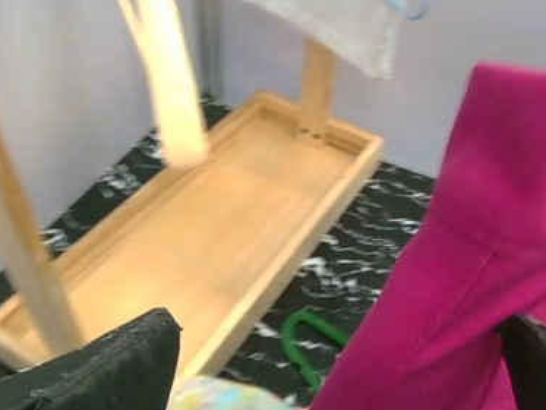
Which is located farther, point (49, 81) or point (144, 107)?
point (144, 107)

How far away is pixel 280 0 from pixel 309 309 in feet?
1.360

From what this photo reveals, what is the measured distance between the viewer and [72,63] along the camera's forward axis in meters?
0.775

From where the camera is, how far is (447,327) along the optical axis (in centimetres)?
12.1

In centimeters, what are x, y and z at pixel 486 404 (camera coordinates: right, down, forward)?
(6.0, 5.6, 15.1)

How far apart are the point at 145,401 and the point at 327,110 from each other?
828 millimetres

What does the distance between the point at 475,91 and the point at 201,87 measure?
991mm

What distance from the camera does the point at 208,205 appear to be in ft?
2.817

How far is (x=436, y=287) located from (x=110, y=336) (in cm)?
7.0

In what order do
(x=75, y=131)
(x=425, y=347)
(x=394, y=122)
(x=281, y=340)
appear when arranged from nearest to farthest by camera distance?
(x=425, y=347)
(x=281, y=340)
(x=75, y=131)
(x=394, y=122)

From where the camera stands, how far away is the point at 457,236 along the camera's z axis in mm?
119

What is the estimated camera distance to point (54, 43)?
2.423ft

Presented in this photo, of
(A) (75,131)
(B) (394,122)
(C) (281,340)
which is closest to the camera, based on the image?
(C) (281,340)

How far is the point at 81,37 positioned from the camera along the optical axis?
77.6 cm

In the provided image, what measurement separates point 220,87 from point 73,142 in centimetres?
33.5

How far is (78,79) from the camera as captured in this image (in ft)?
2.612

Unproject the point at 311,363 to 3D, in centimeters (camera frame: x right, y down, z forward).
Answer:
(4.6, 19.2, 67.7)

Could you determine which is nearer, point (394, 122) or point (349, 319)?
point (349, 319)

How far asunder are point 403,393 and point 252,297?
0.567 meters

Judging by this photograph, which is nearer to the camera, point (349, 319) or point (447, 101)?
point (349, 319)

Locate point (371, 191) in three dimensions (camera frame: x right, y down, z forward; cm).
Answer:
(15.6, -2.2, 89.9)

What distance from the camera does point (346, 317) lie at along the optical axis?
0.727 m

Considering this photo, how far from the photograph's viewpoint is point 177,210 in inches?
33.46
